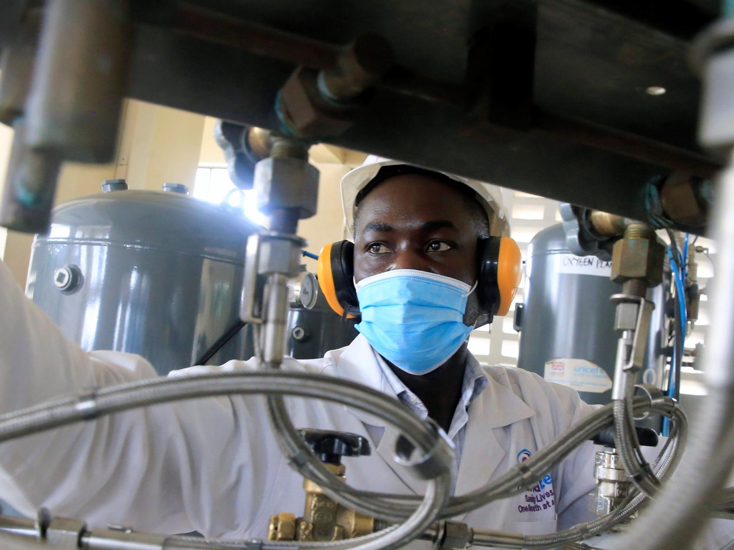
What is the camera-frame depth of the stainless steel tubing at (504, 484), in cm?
46.9
